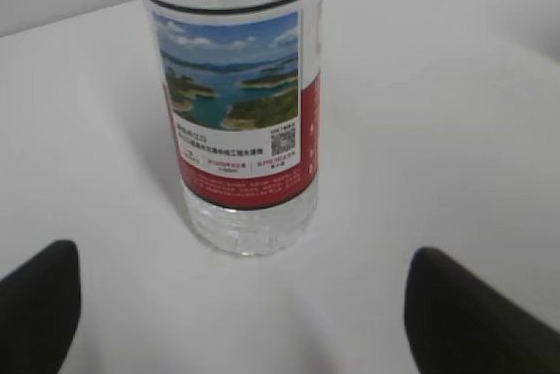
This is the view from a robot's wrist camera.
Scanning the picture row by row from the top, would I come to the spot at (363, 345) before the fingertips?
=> no
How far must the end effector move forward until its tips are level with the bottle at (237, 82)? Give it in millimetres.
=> 54 millimetres
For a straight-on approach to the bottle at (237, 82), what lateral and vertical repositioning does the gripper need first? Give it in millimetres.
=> left 4 millimetres, up 35 millimetres
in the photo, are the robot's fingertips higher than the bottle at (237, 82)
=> no
